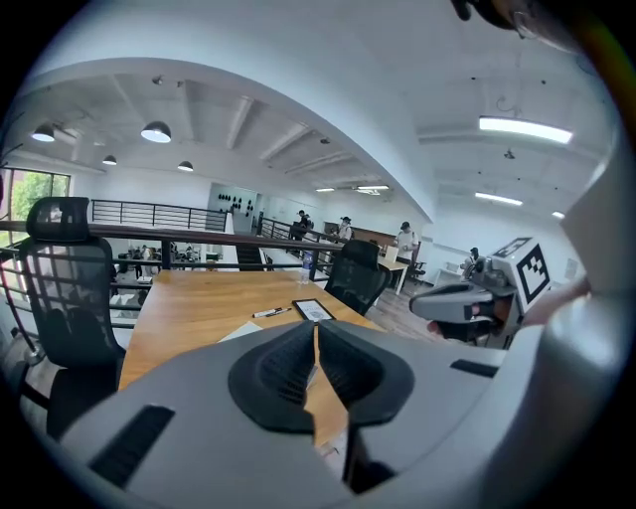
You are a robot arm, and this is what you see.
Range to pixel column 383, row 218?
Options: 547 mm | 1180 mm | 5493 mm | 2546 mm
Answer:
5493 mm
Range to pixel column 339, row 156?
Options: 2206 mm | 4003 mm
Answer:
4003 mm
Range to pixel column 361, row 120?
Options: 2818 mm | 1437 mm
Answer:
1437 mm
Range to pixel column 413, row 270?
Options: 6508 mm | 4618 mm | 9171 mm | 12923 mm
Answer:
4618 mm
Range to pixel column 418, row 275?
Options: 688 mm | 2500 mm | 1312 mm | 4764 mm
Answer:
4764 mm
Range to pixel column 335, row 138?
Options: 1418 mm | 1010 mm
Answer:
1418 mm
